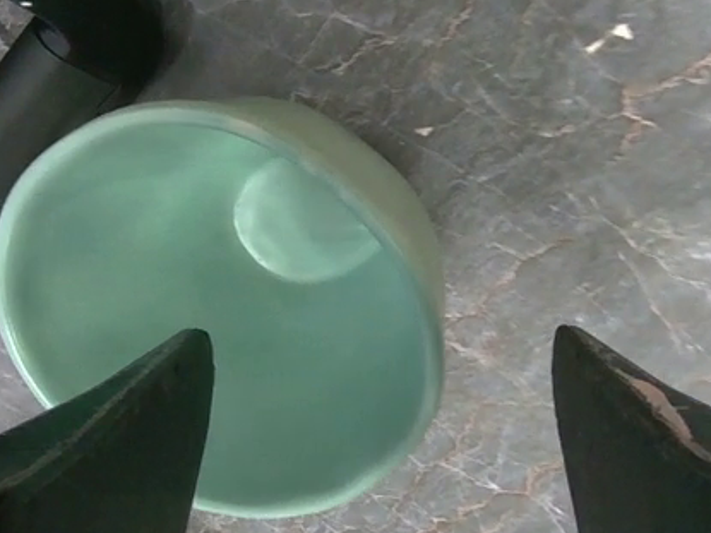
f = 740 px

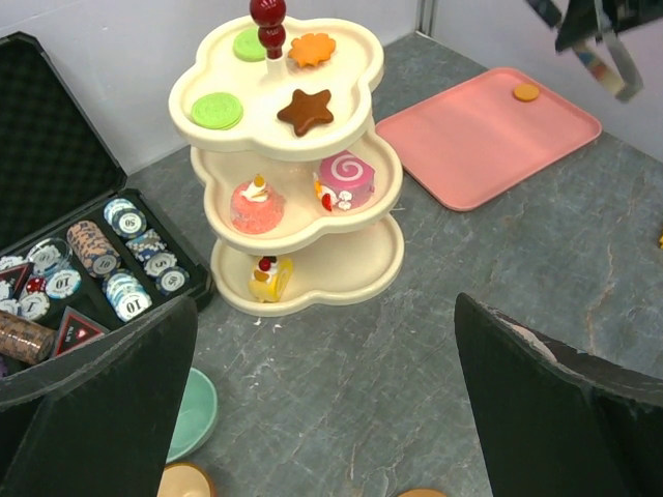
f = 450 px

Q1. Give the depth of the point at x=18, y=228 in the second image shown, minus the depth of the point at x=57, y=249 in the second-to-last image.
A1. 0.412m

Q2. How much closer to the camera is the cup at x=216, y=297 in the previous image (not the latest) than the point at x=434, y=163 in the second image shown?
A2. 0.482m

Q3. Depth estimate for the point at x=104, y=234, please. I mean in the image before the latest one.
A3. 0.161m

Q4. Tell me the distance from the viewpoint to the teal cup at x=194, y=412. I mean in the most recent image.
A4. 0.465m

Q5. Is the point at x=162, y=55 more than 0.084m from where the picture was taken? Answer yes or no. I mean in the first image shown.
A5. Yes

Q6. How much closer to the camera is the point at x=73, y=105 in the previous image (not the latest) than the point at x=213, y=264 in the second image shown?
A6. 0.398m

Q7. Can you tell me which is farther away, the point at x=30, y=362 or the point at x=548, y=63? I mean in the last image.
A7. The point at x=548, y=63

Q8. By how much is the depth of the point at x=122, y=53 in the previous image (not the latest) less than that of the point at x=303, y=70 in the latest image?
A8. 0.251m

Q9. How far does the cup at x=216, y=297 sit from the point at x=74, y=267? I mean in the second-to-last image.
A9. 0.040m

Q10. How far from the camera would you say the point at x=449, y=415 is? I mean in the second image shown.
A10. 0.461m

